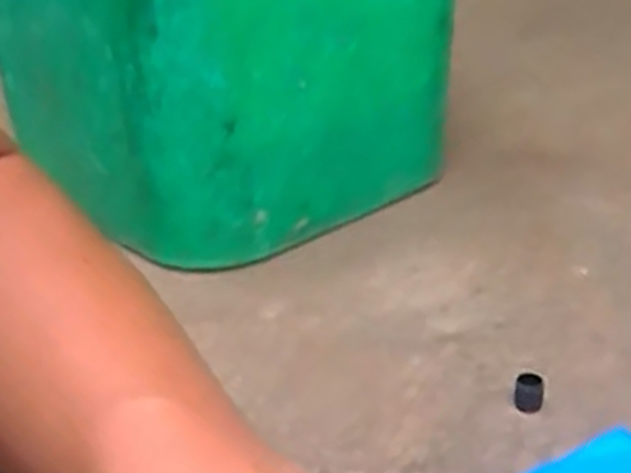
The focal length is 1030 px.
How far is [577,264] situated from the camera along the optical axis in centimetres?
67.0

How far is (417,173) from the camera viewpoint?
759 mm

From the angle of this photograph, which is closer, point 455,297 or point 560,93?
point 455,297

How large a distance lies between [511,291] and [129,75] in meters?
0.271

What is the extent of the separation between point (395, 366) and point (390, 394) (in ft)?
0.091

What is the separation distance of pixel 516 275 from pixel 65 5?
0.334 m

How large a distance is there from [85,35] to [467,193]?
1.049 feet

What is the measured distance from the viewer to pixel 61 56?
0.690 metres

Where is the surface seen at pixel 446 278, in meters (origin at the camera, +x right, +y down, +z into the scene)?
(0.086, 0.027, 0.671)

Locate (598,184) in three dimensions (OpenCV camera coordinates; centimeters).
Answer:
(21.5, -4.0, 77.2)

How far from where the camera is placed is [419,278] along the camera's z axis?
2.233 feet

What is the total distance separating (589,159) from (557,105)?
7.36 inches

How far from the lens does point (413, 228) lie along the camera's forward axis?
761 millimetres

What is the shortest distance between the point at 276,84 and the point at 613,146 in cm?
32.2

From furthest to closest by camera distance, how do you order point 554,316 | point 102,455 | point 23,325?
point 554,316 → point 23,325 → point 102,455

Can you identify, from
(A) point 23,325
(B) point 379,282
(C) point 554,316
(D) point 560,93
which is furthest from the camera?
(D) point 560,93

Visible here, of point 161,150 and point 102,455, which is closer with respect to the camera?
point 102,455

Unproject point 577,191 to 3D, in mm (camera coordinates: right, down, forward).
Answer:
(199, -34, 774)

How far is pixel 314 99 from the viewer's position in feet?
2.209

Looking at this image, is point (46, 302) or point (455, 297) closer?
point (46, 302)

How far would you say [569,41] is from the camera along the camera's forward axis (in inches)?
45.97

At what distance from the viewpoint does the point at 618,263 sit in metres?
0.665

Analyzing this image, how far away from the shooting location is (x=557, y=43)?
1.168 metres
